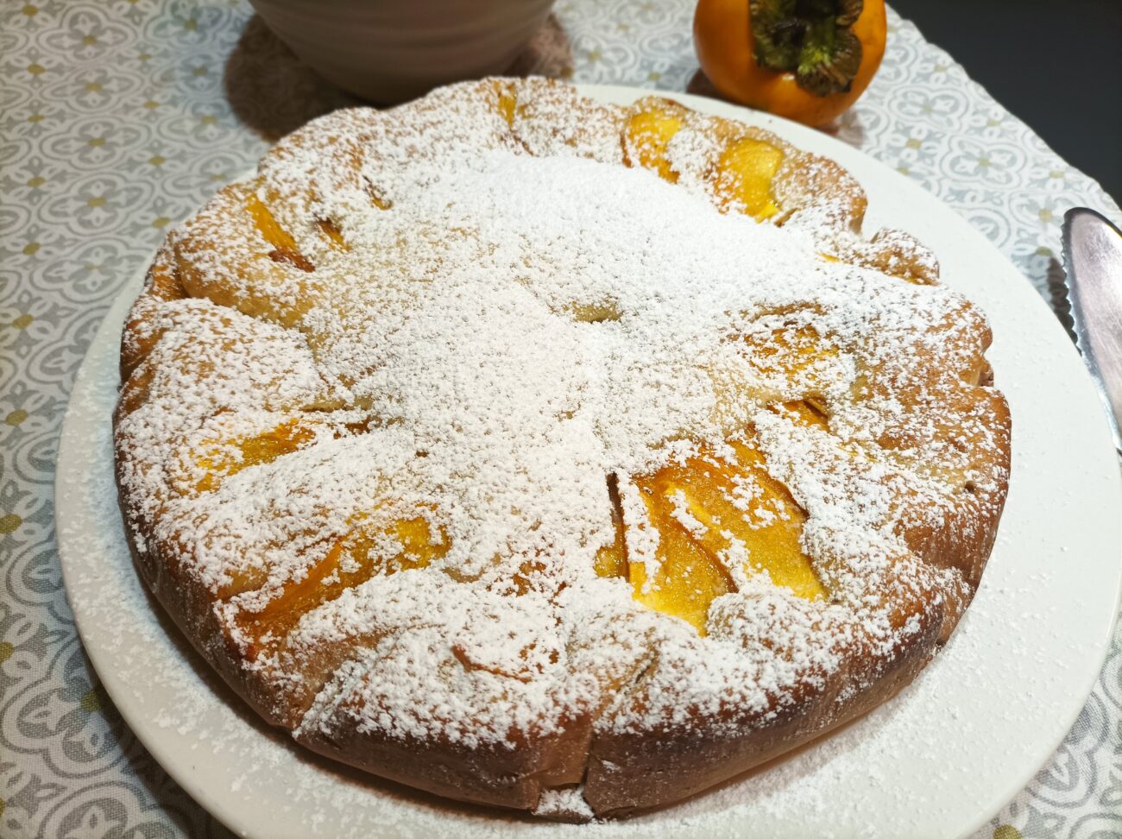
Give me the depth of the round cake. Measure in cm.
=> That's 30.6 centimetres.
Which of point 418,658 or point 417,34 is the shorter distance from the camera?
=> Point 418,658, it seems.
Need depth of point 325,186 from the camera. Measure in cm.
=> Point 325,186 sits about 37.3 centimetres away.
How much distance lies between point 325,186 and the round cake at pixel 552,449, point to point, in cm?
=> About 12.8 centimetres.
distance camera point 214,483
Measure in cm.
=> 30.6 centimetres.
